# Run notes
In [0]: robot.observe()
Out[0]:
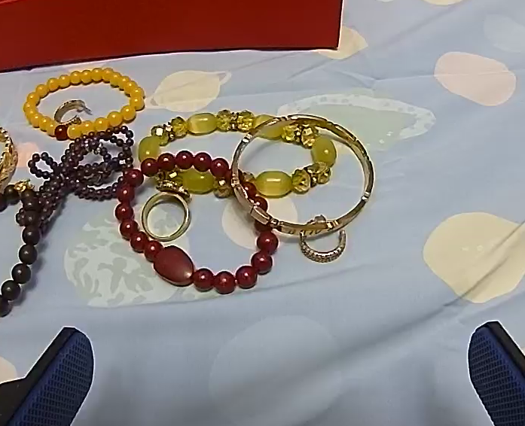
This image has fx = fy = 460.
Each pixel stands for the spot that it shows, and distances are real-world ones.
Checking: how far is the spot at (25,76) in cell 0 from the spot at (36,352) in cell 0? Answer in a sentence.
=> The 3D distance between the spot at (25,76) in cell 0 and the spot at (36,352) in cell 0 comes to 181 mm.
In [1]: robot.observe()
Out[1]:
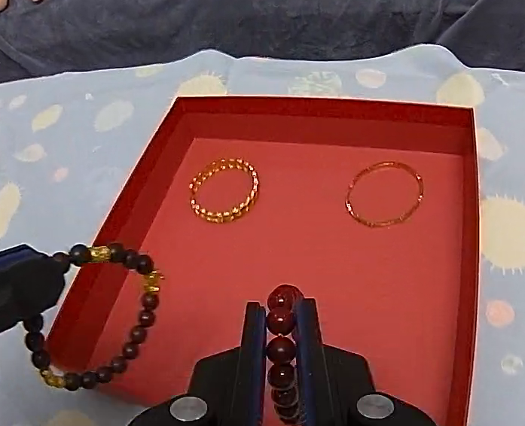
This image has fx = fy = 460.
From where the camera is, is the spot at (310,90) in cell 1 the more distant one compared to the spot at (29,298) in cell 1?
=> Yes
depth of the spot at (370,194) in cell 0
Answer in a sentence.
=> Relative to the camera, the spot at (370,194) in cell 0 sits at a depth of 187 mm.
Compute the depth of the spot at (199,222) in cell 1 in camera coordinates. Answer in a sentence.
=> As far as I can tell, the spot at (199,222) in cell 1 is 357 mm from the camera.
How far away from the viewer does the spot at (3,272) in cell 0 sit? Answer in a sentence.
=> Along the camera's viewing axis, the spot at (3,272) in cell 0 is 176 mm out.
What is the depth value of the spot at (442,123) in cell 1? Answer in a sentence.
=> The depth of the spot at (442,123) in cell 1 is 325 mm.
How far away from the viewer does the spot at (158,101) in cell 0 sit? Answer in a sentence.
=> The spot at (158,101) in cell 0 appears at a camera distance of 229 mm.
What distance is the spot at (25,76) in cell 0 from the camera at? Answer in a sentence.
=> The estimated depth of the spot at (25,76) in cell 0 from the camera is 256 mm.
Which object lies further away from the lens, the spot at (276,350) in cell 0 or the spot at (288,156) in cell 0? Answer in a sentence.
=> Of the pair the spot at (276,350) in cell 0 and the spot at (288,156) in cell 0, the one farther out is the spot at (288,156) in cell 0.
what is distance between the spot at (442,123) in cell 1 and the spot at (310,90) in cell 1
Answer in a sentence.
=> The segment joining the spot at (442,123) in cell 1 and the spot at (310,90) in cell 1 has a length of 147 mm.
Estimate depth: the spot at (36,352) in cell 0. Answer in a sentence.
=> Seen from the camera, the spot at (36,352) in cell 0 lies at a depth of 155 mm.
